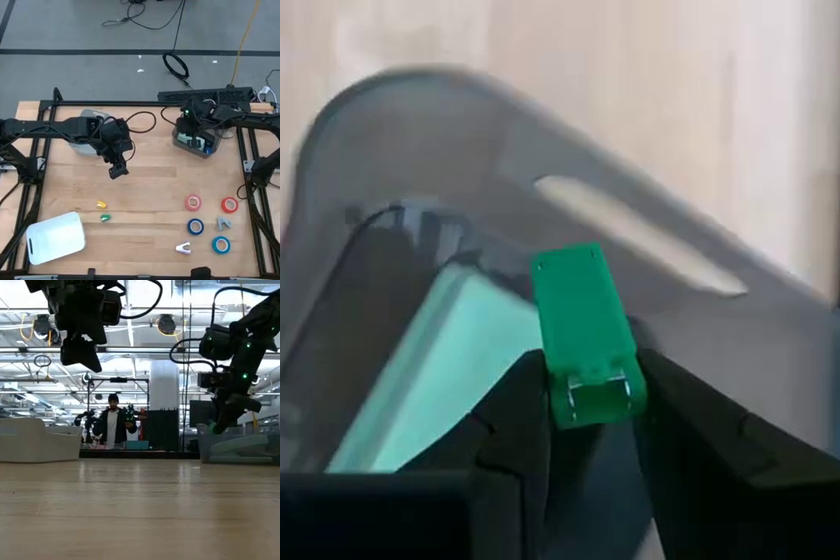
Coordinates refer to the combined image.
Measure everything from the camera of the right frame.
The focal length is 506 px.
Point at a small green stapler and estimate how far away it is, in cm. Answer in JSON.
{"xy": [584, 327], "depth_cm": 9.8}
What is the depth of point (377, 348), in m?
0.16
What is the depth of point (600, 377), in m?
0.09
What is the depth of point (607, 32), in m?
0.18
